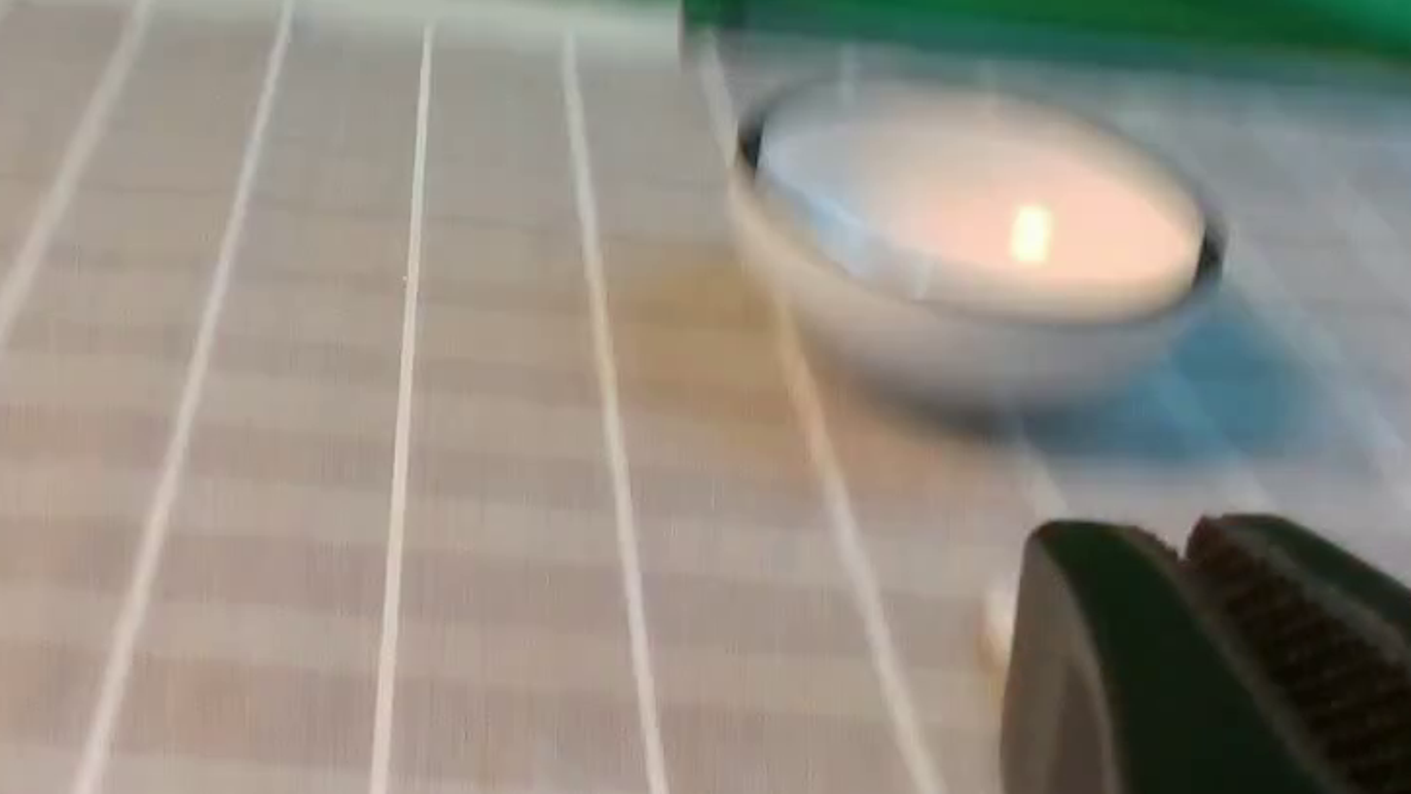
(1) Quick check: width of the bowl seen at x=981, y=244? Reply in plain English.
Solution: My estimate is 105 millimetres.
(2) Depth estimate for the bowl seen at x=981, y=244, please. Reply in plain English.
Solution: Looks like 447 millimetres.
